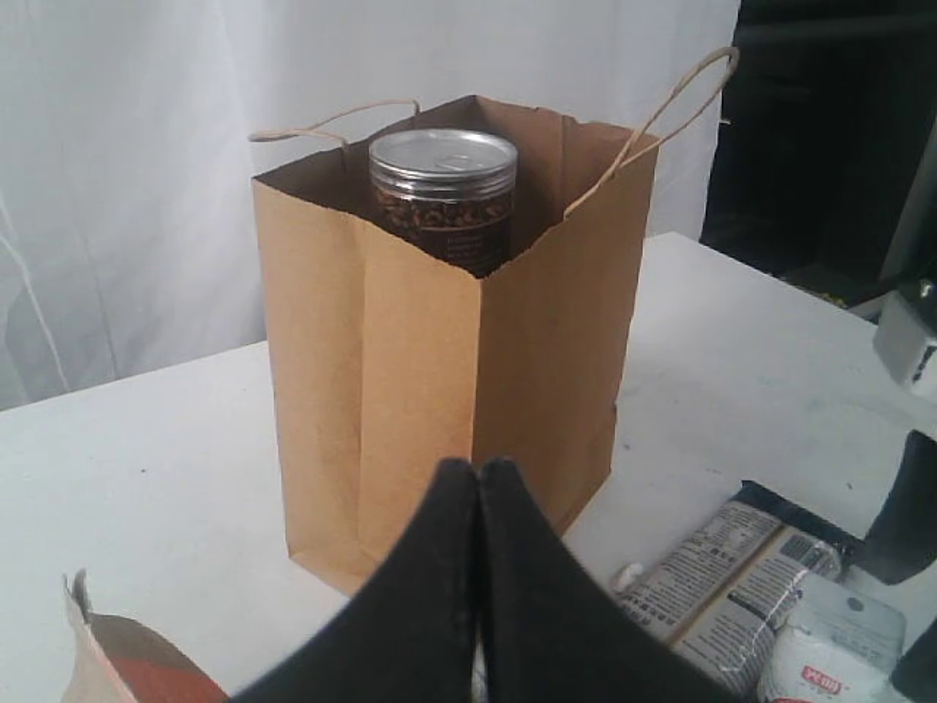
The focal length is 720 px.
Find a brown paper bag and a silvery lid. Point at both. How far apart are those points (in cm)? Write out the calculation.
Brown paper bag: at (439, 352), depth ≈ 31.3 cm
Silvery lid: at (442, 192), depth ≈ 33.5 cm
Gap across the image ≈ 7.3 cm
Depth gap = 33.5 - 31.3 = 2.2 cm
Straight-line distance = √(gap across the image² + depth gap²) = √(7.3² + 2.2²) = 7.6 cm
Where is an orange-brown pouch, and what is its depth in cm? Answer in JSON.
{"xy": [126, 665], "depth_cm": 23.5}
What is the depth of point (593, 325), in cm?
41.3
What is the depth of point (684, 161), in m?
1.018
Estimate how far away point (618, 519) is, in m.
0.527
